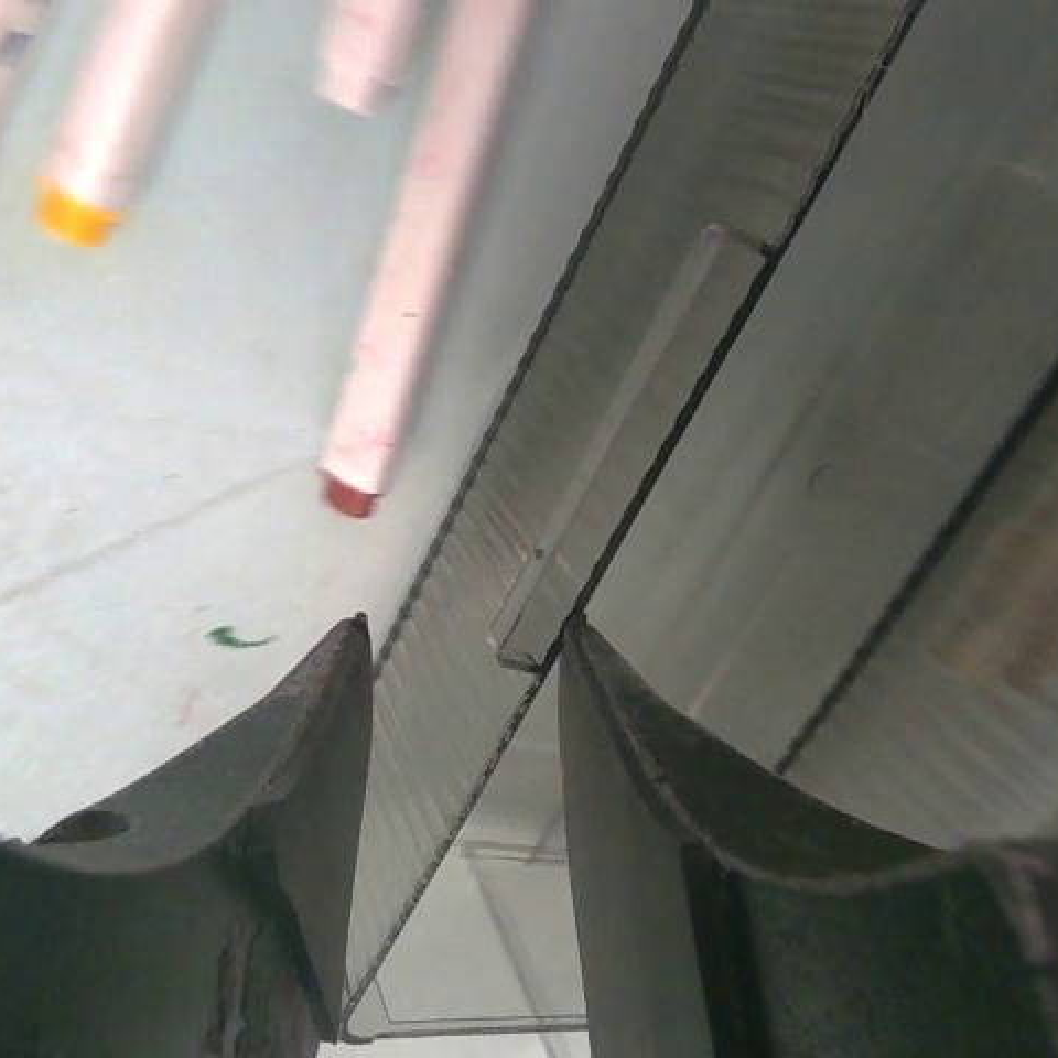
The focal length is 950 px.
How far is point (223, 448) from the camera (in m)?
0.170
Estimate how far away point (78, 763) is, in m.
0.193
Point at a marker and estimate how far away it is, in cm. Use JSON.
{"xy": [481, 42], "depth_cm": 15.0}
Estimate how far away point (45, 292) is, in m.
0.148
